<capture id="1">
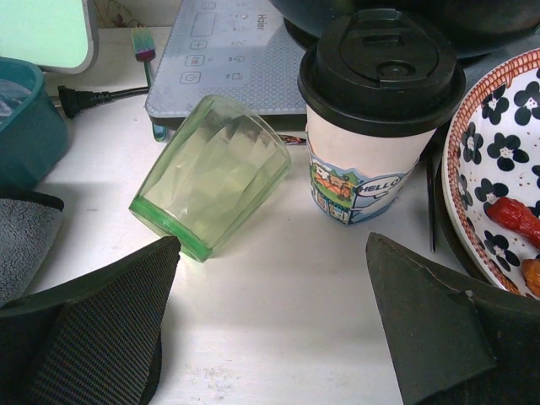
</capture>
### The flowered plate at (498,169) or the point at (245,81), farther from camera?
My answer is the point at (245,81).

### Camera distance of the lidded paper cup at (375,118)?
15.8 centimeters from the camera.

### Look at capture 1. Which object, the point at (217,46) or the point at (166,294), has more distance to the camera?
The point at (217,46) is more distant.

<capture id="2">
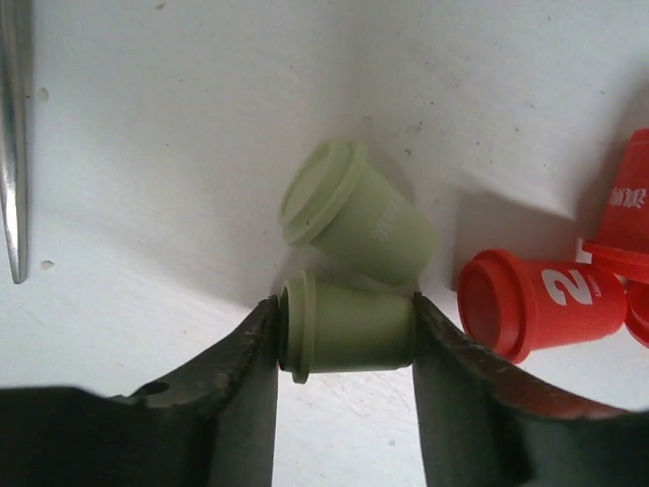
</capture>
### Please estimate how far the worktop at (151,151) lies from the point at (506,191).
approx 11.9 centimeters

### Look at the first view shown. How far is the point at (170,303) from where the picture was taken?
The camera is 22.1 centimeters from the point at (170,303).

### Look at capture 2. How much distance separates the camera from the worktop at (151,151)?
Looks like 13.2 centimeters.

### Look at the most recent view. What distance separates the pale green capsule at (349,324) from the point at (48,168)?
Around 11.6 centimeters.

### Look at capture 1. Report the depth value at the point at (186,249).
The depth is 20.9 centimeters.

